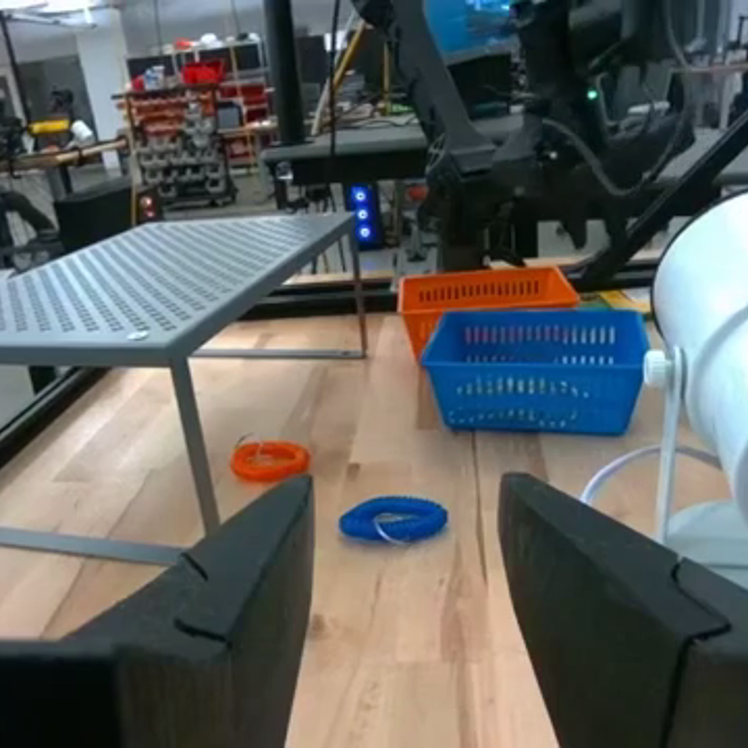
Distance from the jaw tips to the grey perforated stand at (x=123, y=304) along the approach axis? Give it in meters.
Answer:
Something like 0.293 m.
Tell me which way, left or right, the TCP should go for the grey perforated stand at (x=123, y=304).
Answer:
It's left for the grey perforated stand at (x=123, y=304).
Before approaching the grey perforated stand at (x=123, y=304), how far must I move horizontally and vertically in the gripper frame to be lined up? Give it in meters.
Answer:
Move the gripper 0.145 m to the left and 0.038 m down.
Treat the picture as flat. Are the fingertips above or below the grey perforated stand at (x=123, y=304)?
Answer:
The fingertips appear below the grey perforated stand at (x=123, y=304) in the picture.
